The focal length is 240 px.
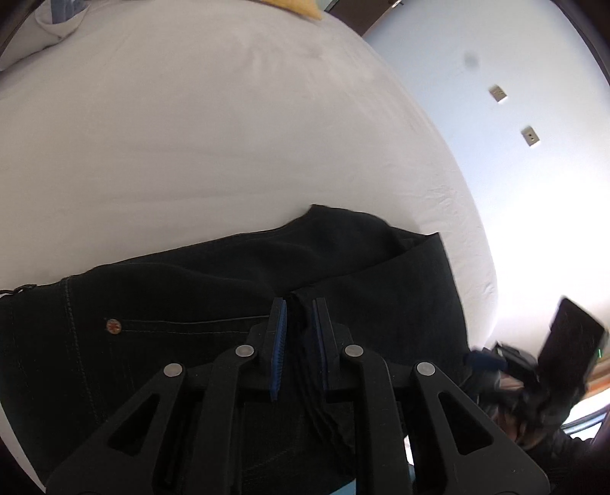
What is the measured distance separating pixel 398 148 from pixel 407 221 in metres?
0.206

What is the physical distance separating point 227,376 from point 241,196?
20.2 centimetres

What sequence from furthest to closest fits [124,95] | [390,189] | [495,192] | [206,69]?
[495,192], [390,189], [206,69], [124,95]

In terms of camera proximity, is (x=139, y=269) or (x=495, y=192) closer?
(x=139, y=269)

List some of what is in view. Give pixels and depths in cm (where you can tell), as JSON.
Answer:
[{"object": "pale wall", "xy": [495, 50]}, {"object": "white-sheeted bed", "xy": [198, 126], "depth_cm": 23.9}]

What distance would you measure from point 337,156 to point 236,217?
20.1 centimetres

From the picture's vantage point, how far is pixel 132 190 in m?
0.180

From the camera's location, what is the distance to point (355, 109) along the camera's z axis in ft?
1.451

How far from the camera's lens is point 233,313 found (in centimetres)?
16.9

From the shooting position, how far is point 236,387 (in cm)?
6.1

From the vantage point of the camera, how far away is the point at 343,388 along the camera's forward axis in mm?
66

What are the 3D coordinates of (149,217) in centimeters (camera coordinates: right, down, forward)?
(-13.8, -2.8, 18.3)

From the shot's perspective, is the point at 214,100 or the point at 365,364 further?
the point at 214,100

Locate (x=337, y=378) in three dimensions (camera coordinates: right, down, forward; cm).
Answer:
(1.2, 4.4, 7.0)

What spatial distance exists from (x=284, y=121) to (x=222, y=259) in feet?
0.767

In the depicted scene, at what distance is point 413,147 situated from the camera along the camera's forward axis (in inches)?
20.58

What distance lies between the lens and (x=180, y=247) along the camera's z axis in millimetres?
185

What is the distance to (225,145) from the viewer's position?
24.9 cm
